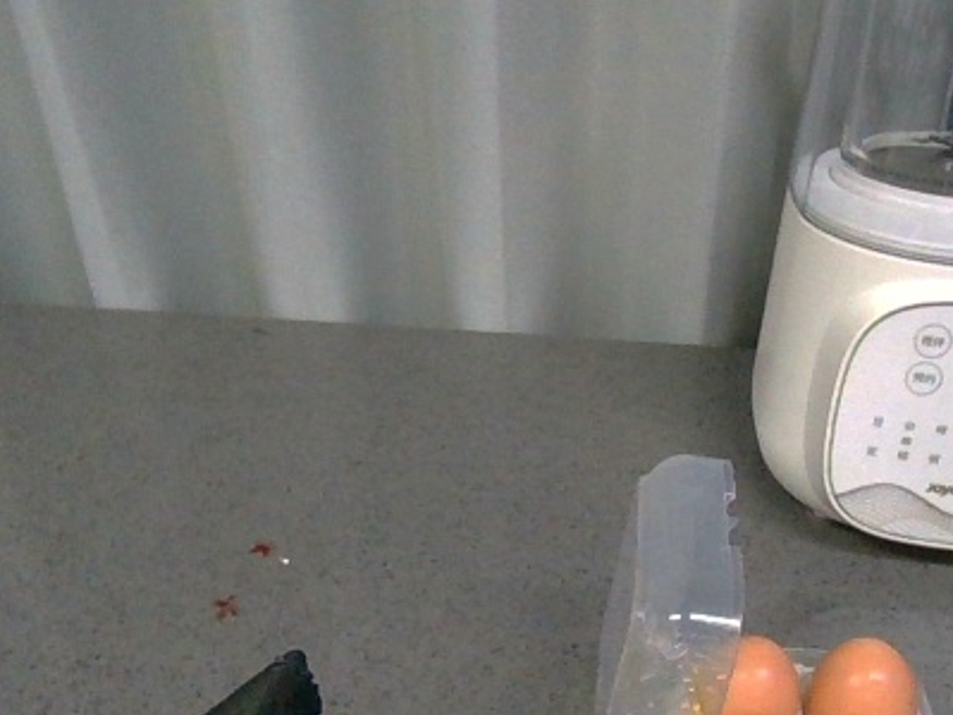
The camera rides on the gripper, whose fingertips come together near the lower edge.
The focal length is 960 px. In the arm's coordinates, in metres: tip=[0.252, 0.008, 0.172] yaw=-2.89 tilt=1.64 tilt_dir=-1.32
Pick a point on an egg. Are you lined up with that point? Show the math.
Egg: pixel (863, 694)
Where the gripper would land if it went straight down: below the image
Gap right in the image ~ 0.087 m
Gap up in the image ~ 0.201 m
Image right, in the arm's axes = (cos(yaw), sin(yaw)) = (cos(-2.89), sin(-2.89)) = (-0.969, -0.249)
Image up, in the arm's axes = (-sin(yaw), cos(yaw)) = (0.249, -0.969)
Move = gap right * image right + gap up * image up = 0.087 * (-0.969, -0.249) + 0.201 * (0.249, -0.969) = (-0.034, -0.216) m
Goal = tip + move = (0.252, 0.008) + (-0.034, -0.216) = (0.218, -0.208) m
Length of the move = sqrt((-0.034)**2 + (-0.216)**2) = 0.219 m
Lined up (within 0.02 m)? 0.219 >= 0.02, so no
